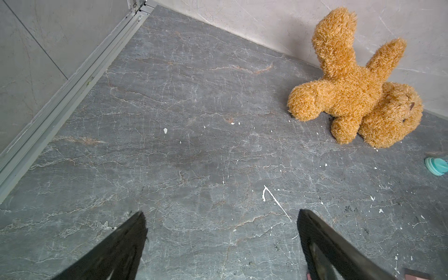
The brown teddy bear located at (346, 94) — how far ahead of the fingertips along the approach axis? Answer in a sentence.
Moving straight along its axis, the tool tip reaches the level of the brown teddy bear located at (346, 94) after 273 mm.

